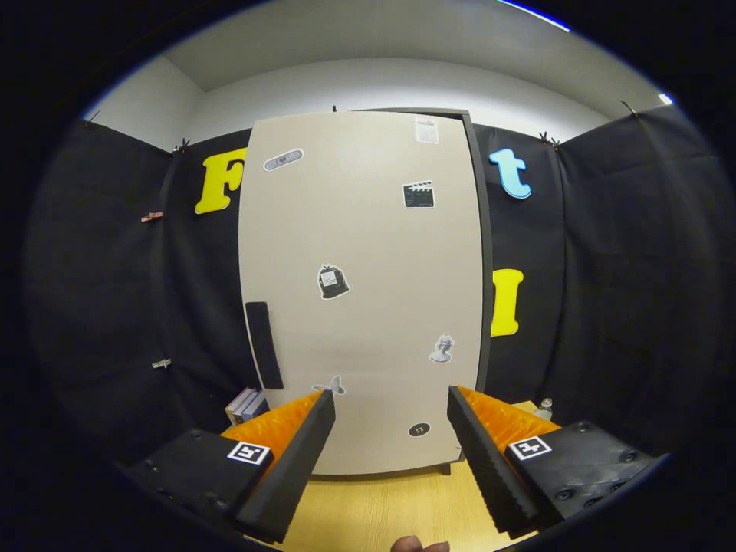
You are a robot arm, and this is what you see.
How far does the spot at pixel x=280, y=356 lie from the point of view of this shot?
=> It's about 31.9cm away.
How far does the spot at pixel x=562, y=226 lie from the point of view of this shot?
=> It's about 93.2cm away.
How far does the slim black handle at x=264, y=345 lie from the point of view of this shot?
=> It's about 31.1cm away.
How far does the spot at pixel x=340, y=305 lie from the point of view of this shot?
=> It's about 32.7cm away.
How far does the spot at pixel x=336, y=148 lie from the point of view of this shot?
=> It's about 31.5cm away.
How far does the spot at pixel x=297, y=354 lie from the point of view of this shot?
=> It's about 32.2cm away.
